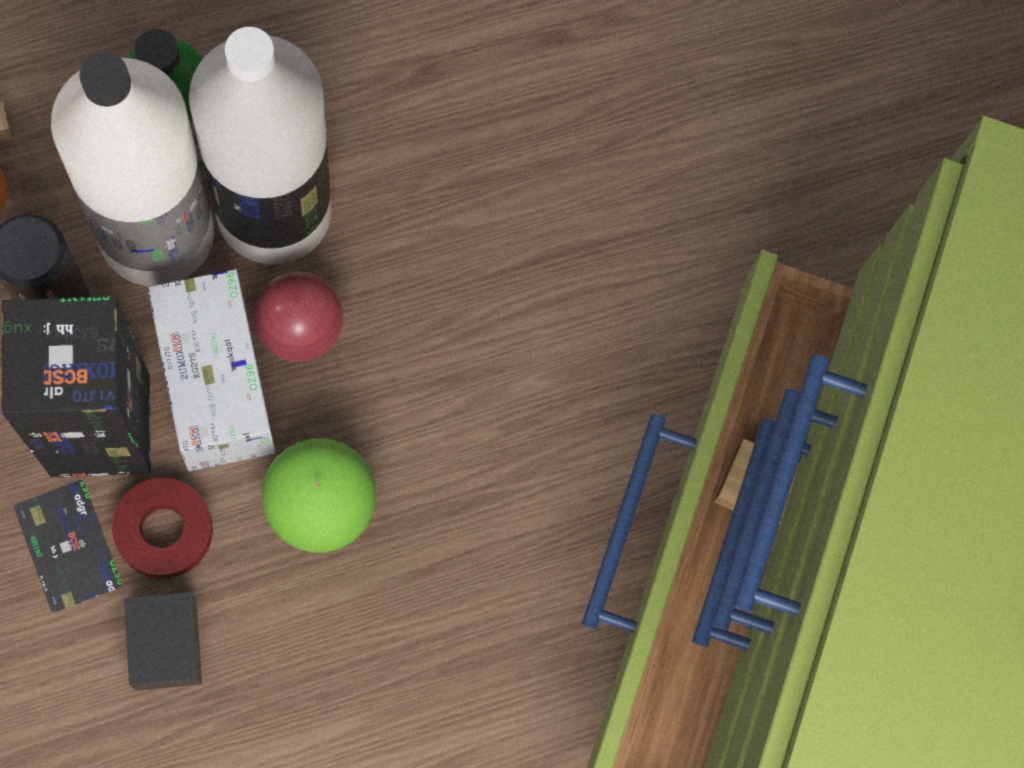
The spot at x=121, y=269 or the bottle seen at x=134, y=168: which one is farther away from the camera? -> spot at x=121, y=269
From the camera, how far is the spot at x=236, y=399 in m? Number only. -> 1.50
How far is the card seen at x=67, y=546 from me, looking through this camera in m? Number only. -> 1.54
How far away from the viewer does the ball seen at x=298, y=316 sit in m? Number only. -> 1.53
